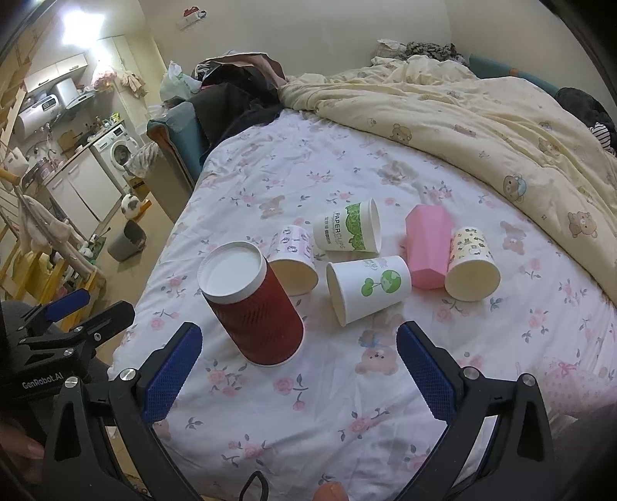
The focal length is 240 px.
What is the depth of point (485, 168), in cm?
30.8
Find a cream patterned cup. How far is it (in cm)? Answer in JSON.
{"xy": [470, 264], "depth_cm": 20.4}
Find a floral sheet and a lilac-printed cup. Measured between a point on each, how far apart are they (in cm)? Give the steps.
Floral sheet: pixel (308, 393), depth ≈ 21.4 cm
Lilac-printed cup: pixel (292, 260), depth ≈ 26.3 cm
Difference in the image plane ≈ 13.7 cm
Depth difference = 26.3 - 21.4 = 4.9 cm
Total distance = √(difference in the image plane² + depth difference²) = √(13.7² + 4.9²) = 14.5 cm
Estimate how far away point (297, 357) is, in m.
0.248
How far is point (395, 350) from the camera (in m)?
0.224
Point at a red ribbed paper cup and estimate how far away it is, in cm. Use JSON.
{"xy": [253, 303], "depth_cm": 17.8}
